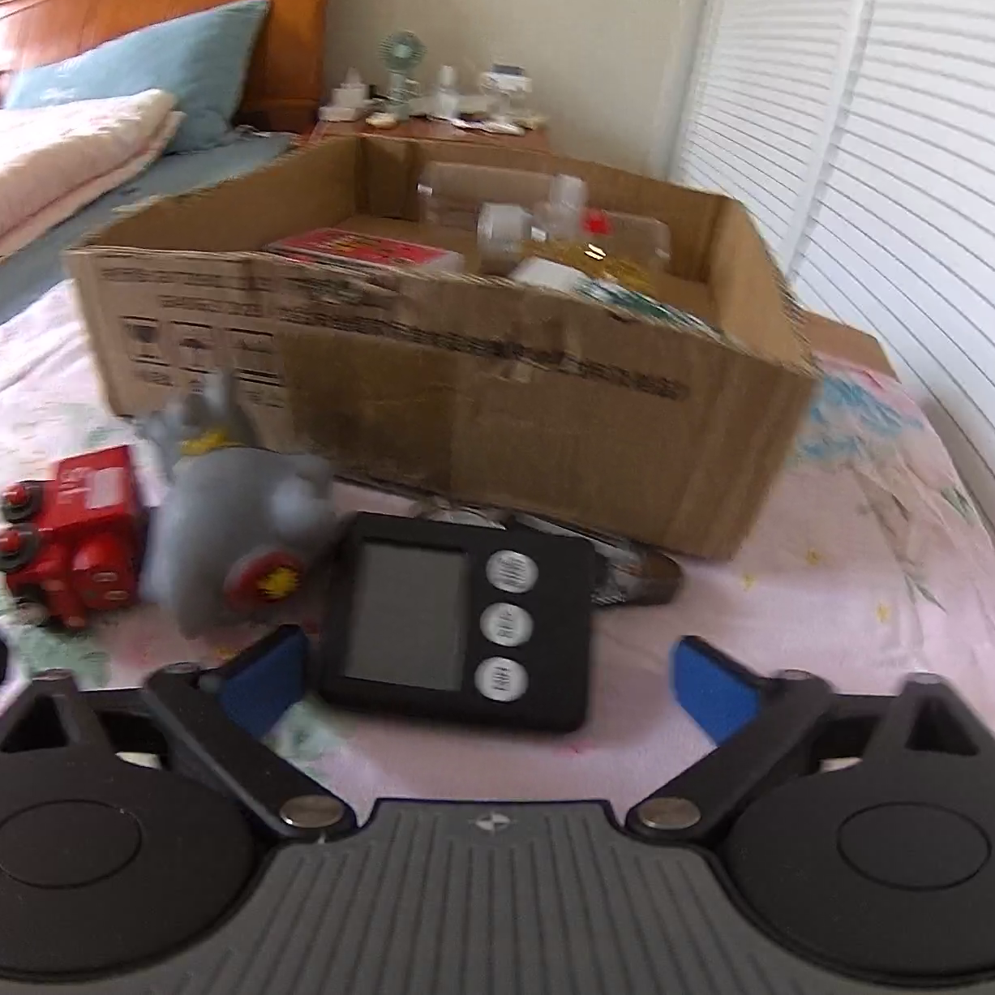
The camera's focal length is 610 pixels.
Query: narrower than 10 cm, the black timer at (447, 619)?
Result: yes
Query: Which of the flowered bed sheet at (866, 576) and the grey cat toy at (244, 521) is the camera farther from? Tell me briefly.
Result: The flowered bed sheet is the farther one.
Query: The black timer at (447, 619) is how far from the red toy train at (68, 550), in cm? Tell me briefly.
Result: About 11.0 cm apart.
